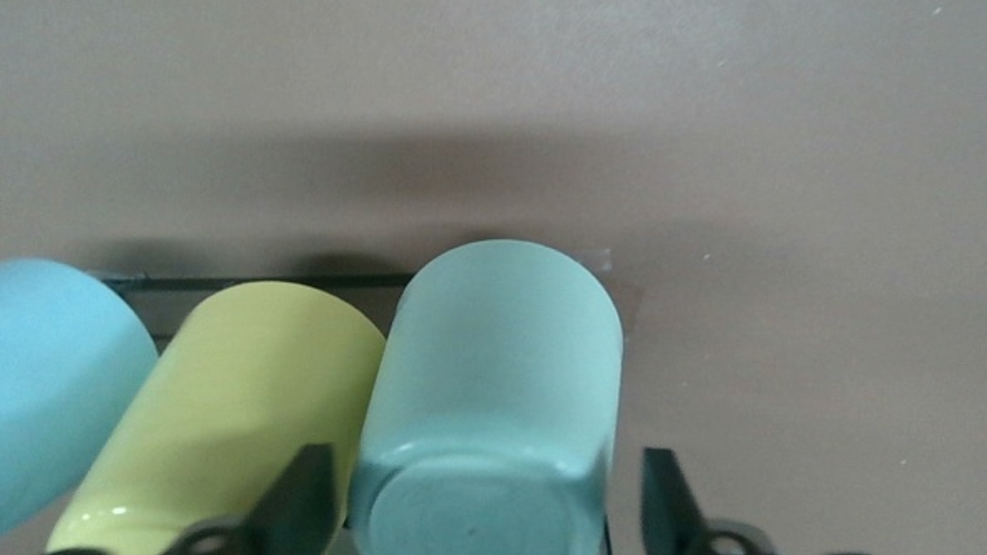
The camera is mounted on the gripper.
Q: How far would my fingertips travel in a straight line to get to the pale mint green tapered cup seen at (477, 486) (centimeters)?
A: 2.2 cm
